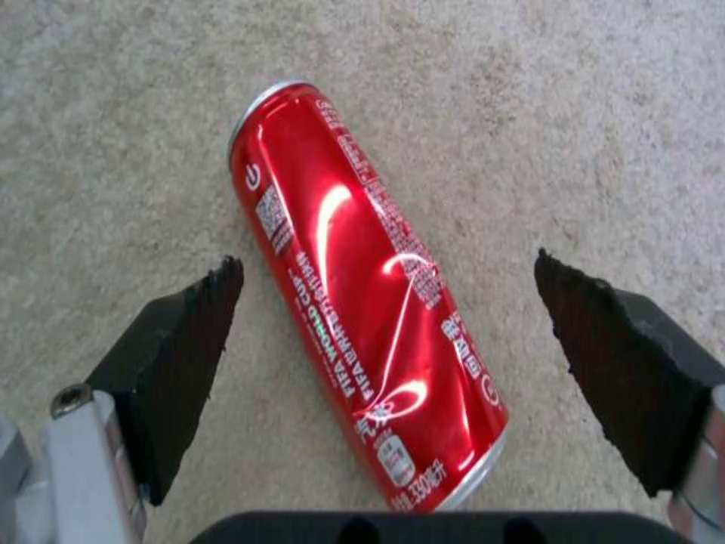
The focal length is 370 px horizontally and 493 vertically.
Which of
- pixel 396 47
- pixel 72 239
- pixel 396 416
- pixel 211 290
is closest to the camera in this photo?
pixel 211 290

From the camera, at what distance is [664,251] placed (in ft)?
0.76

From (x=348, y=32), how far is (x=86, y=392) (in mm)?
220

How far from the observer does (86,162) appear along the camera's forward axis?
0.19 metres

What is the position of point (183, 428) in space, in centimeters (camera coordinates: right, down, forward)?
(-4.3, 2.8, 8.7)

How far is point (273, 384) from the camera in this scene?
0.588ft

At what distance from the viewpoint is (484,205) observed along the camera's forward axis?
0.22 metres

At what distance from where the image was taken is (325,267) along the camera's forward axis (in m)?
0.15

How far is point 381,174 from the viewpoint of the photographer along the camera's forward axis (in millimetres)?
217

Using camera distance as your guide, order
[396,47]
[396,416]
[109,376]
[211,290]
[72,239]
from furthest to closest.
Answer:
[396,47] → [72,239] → [396,416] → [211,290] → [109,376]

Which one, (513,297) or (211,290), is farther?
(513,297)

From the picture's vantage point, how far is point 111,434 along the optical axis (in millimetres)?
67

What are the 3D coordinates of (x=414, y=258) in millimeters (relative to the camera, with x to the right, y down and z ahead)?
(21, -4, 154)

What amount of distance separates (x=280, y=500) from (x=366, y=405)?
0.06 m

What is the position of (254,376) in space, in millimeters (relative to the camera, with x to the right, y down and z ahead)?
(-54, 38, 179)

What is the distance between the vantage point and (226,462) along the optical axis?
0.17m

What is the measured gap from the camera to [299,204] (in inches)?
5.92

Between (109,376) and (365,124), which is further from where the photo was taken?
(365,124)

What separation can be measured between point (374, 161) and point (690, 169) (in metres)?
0.22

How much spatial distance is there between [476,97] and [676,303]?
15.5 cm

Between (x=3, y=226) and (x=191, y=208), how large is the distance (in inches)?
3.41

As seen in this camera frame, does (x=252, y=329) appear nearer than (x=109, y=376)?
No

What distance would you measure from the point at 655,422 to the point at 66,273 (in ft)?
0.76
